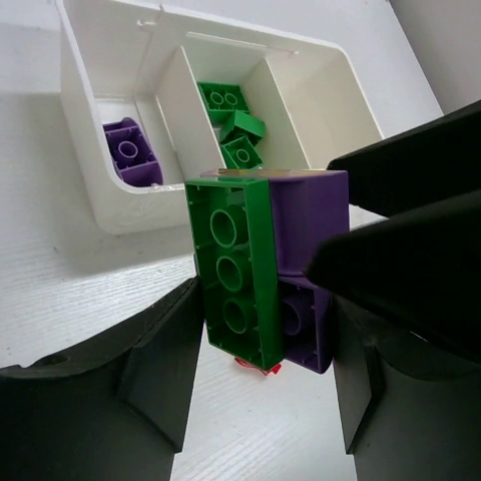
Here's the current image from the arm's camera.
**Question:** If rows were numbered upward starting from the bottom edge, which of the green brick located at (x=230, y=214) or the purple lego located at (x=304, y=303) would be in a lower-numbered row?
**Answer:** the purple lego

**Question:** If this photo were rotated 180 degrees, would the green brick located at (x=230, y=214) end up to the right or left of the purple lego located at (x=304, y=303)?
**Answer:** right

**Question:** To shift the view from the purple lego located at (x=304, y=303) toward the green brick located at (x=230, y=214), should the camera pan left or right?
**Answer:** left

